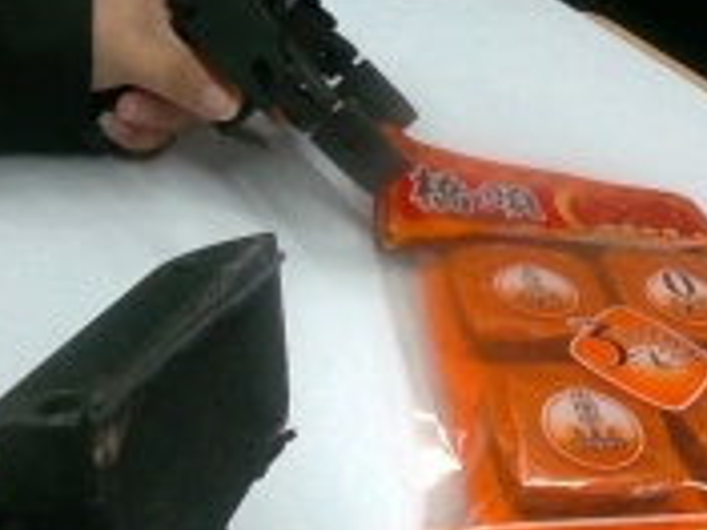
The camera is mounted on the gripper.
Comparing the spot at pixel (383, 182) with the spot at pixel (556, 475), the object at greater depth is the spot at pixel (383, 182).
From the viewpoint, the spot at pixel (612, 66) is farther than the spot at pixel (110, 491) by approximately fifty-five centimetres.
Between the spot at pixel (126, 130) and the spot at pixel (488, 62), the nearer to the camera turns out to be the spot at pixel (126, 130).
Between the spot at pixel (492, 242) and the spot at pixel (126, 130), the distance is seventeen centimetres.
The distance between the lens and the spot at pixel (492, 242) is thirty-eight centimetres.
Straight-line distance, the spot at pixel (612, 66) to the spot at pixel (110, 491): sixty-one centimetres.
